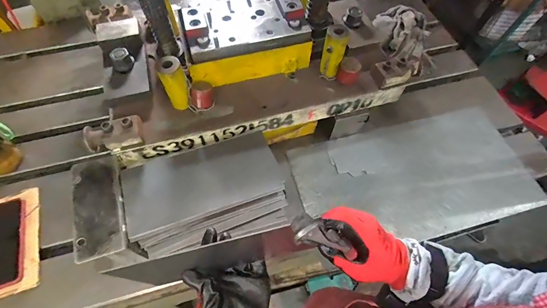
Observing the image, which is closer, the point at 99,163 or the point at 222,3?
the point at 99,163

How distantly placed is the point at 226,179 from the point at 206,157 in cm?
5.3

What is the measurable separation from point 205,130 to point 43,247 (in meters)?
0.385

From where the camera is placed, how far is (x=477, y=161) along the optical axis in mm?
654

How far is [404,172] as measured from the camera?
24.64 inches

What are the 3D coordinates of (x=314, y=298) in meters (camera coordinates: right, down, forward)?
(0.095, 0.331, 0.666)

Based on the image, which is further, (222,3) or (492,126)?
(492,126)

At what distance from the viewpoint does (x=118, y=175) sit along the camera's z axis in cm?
48.7

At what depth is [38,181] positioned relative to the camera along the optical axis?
620mm

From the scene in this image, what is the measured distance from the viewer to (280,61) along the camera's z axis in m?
0.574

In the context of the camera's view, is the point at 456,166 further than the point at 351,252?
Yes

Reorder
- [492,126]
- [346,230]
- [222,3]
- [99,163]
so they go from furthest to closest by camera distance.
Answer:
1. [492,126]
2. [222,3]
3. [99,163]
4. [346,230]

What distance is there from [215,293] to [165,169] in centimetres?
22.6

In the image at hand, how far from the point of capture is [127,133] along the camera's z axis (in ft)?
1.587

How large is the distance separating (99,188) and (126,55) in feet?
0.855

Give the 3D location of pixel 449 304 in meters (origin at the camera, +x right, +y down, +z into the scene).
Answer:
(0.214, 0.182, 0.353)

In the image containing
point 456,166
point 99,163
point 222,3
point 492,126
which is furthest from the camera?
point 492,126

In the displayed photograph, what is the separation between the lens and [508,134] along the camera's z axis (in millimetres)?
725

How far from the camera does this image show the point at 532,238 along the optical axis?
4.999ft

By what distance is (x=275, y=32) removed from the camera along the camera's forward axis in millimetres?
535

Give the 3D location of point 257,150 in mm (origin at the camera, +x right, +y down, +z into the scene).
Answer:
(-29, -7, 529)

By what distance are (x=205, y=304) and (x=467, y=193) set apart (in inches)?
22.32

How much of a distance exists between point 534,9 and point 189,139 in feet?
6.294
